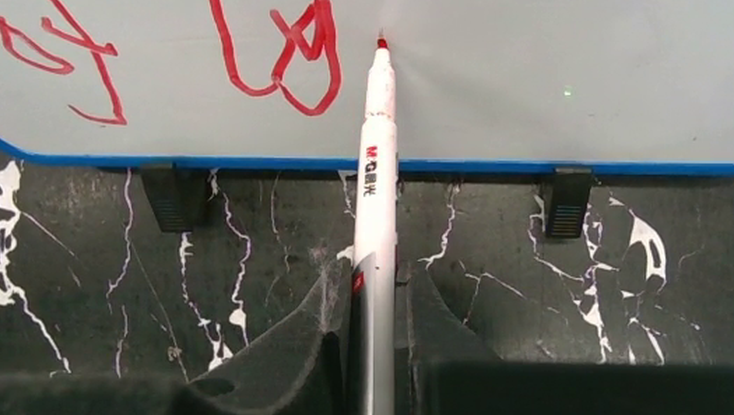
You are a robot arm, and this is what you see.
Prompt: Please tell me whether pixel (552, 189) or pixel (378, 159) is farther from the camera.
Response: pixel (552, 189)

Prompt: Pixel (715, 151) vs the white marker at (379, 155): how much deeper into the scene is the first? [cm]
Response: 4.3

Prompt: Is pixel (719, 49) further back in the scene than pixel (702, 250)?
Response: no

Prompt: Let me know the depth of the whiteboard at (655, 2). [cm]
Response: 15.8

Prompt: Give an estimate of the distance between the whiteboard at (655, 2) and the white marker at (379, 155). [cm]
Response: 8.6

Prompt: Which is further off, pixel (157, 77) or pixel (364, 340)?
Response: pixel (157, 77)

